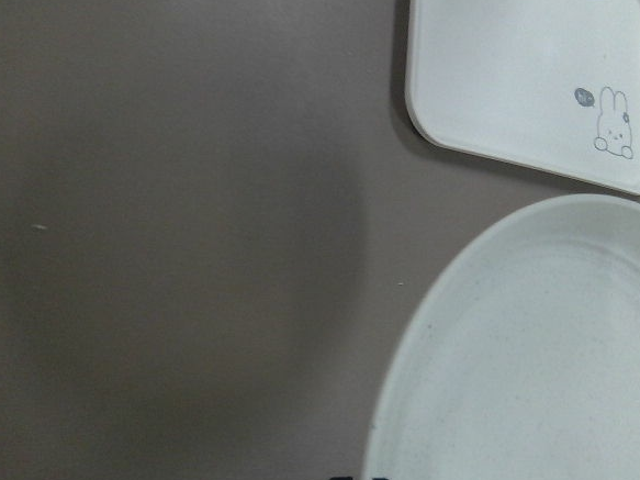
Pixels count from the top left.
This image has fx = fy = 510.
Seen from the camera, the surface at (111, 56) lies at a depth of 0.259 m.
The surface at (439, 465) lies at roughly 0.177 m from the camera.
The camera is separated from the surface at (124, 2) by 0.264 m.
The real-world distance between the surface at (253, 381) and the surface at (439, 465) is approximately 0.133 m.
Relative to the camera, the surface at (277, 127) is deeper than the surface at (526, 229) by 0.106 m.
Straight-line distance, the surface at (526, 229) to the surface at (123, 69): 0.209 m.
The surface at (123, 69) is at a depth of 0.262 m.
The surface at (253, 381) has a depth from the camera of 0.285 m.
